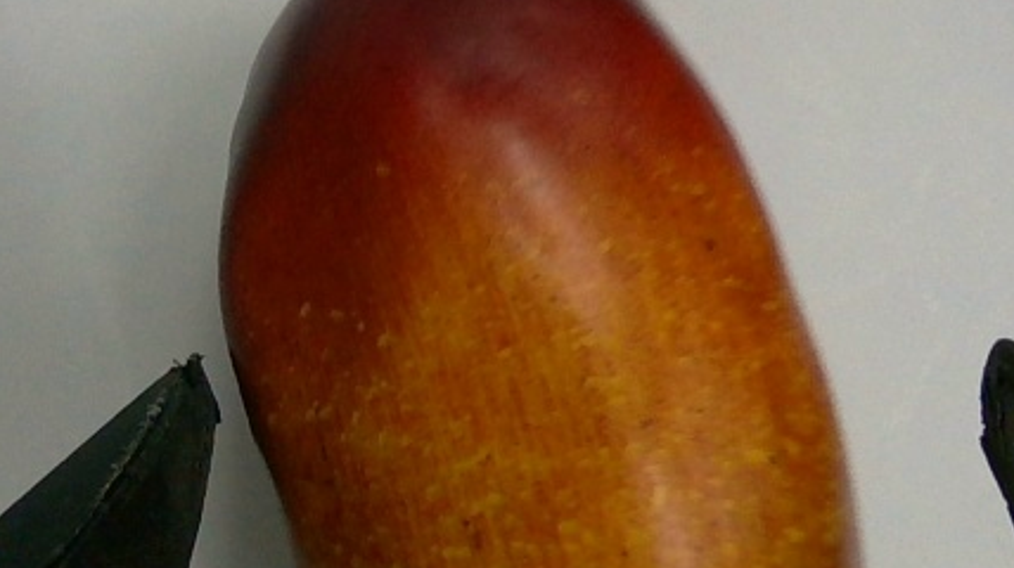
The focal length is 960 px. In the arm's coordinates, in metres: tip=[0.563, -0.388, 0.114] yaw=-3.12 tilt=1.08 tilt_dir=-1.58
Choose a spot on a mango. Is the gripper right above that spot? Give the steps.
Mango: pixel (536, 356)
Going straight down, the gripper lands at: (590, 374)
Offset right in the image ~ -0.008 m
Offset up in the image ~ -0.006 m
Image right, in the arm's axes = (cos(yaw), sin(yaw)) = (cos(-3.12), sin(-3.12)) = (-1.000, -0.022)
Image up, in the arm's axes = (-sin(yaw), cos(yaw)) = (0.022, -1.000)
Move = offset right * image right + offset up * image up = -0.008 * (-1.000, -0.022) + (-0.006) * (0.022, -1.000) = (0.008, 0.006) m
New position = tip + move = (0.563, -0.388) + (0.008, 0.006) = (0.571, -0.382) m
Distance to move = sqrt(0.008**2 + 0.006**2) = 0.010 m
Lined up (within 0.02 m)? 0.010 < 0.02, so yes
